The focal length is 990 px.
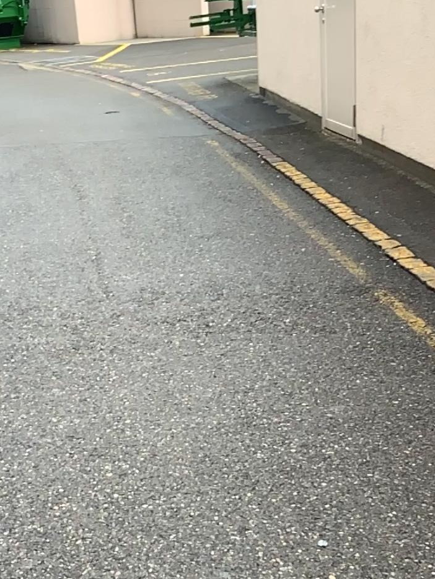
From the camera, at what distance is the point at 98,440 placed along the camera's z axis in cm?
347

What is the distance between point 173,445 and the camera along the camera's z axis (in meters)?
3.43

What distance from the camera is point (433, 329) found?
4.45 meters

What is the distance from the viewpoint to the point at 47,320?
4645mm

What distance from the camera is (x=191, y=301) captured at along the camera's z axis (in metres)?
4.84

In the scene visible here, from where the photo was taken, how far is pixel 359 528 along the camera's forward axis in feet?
9.52

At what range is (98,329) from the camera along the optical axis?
4.53 metres

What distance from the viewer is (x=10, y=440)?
3492mm

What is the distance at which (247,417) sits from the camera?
11.9ft
